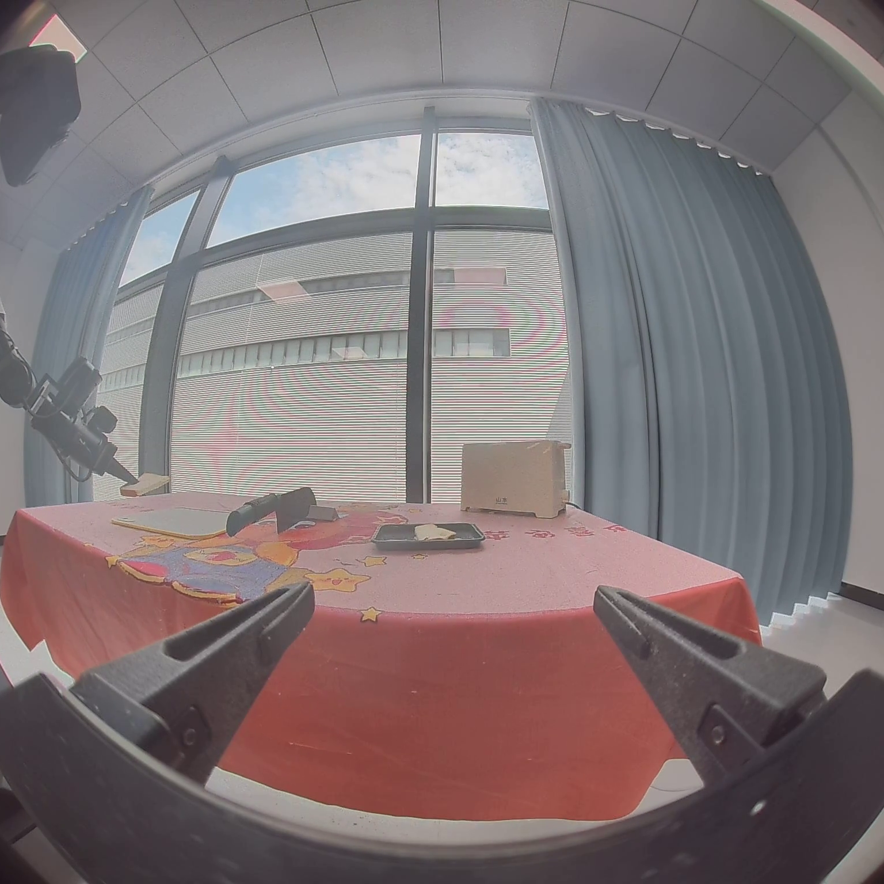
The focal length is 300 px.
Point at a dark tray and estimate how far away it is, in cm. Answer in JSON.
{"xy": [396, 538], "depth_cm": 41.6}
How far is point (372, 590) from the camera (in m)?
0.260
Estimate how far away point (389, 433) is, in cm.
116.9
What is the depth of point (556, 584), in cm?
27.2
